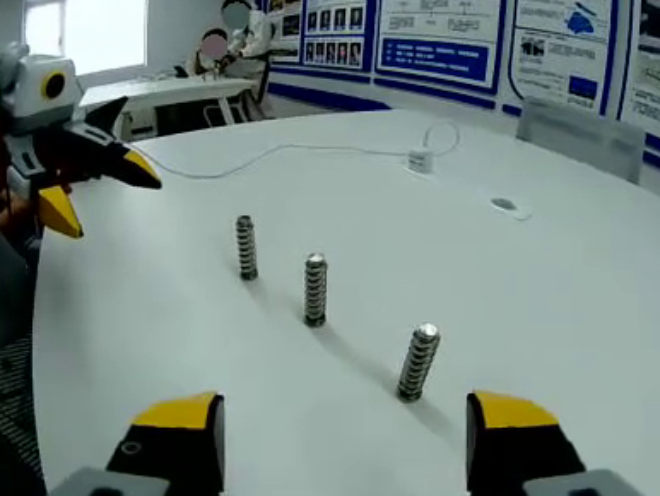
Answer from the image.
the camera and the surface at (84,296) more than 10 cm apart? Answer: yes
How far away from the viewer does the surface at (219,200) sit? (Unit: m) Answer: 0.462 m
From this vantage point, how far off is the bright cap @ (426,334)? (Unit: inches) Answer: 7.2 in
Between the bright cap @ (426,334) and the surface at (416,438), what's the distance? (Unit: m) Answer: 0.067 m
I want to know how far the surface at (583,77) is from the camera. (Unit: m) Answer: 1.510 m
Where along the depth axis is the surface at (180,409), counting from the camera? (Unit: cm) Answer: 9.1 cm
